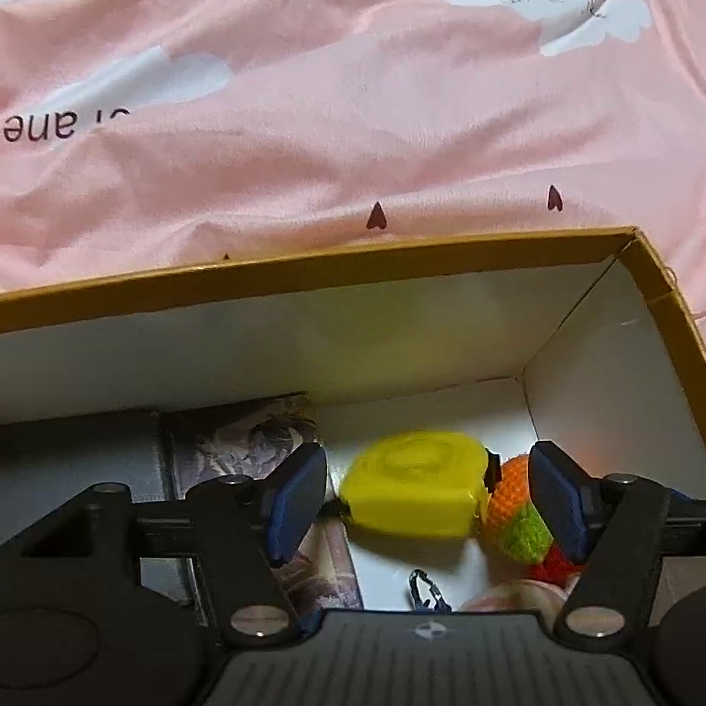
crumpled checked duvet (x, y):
no crumpled checked duvet visible
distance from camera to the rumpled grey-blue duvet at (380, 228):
not in this picture
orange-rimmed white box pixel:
(273, 274)
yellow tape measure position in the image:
(412, 487)
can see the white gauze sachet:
N
